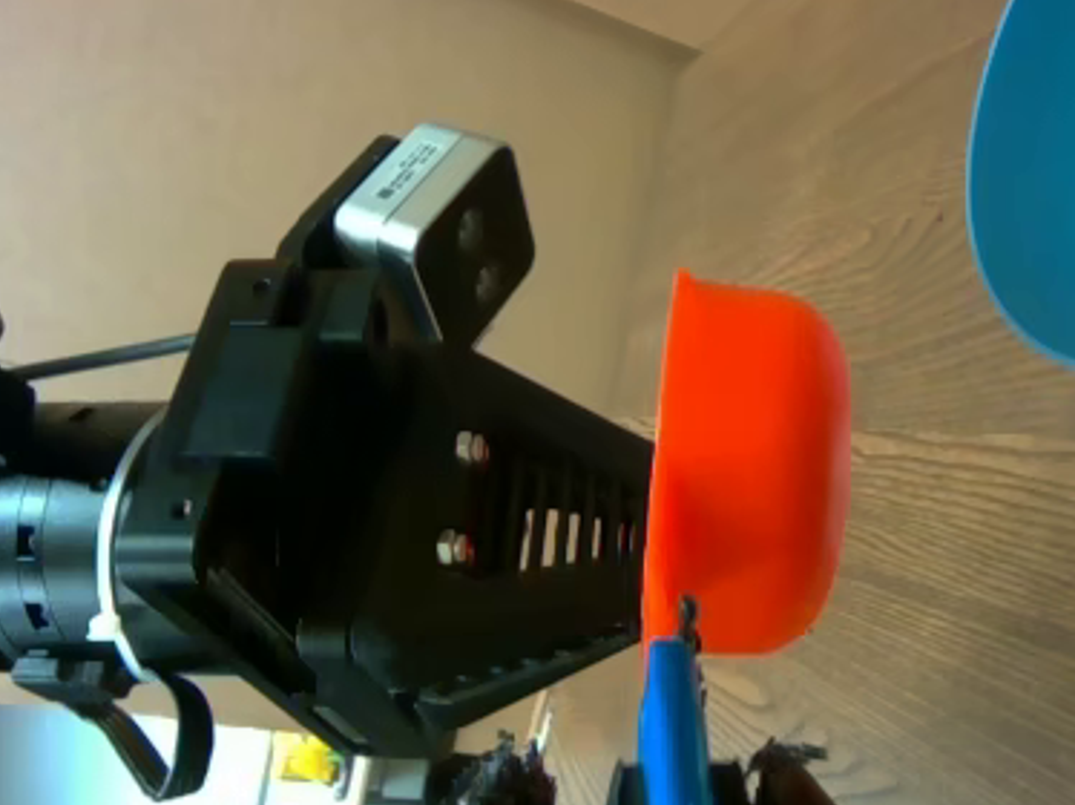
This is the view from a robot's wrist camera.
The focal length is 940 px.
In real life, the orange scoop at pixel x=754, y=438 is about 2.2 inches long.
